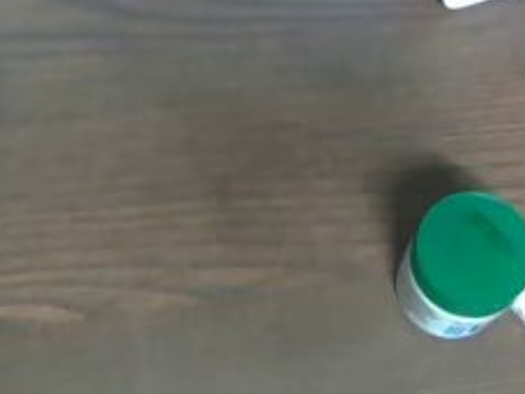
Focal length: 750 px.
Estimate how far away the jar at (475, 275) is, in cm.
39.4
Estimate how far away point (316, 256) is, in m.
0.492
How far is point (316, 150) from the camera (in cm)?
52.3
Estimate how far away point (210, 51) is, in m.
0.555
